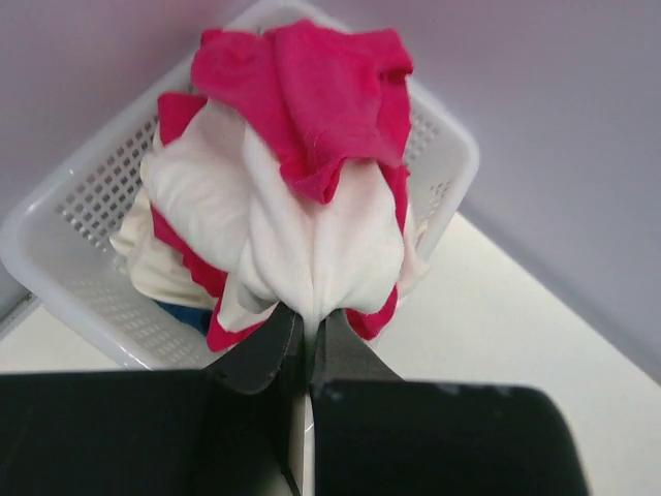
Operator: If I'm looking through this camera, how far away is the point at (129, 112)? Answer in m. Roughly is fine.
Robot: 0.31 m.
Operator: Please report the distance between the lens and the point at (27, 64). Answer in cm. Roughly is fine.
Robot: 22 cm.
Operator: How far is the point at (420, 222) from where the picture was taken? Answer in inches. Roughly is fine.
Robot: 15 in.
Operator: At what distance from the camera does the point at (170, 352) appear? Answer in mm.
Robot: 328 mm.
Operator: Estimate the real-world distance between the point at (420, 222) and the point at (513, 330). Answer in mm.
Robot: 200 mm.
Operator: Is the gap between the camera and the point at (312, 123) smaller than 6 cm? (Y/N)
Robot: N.
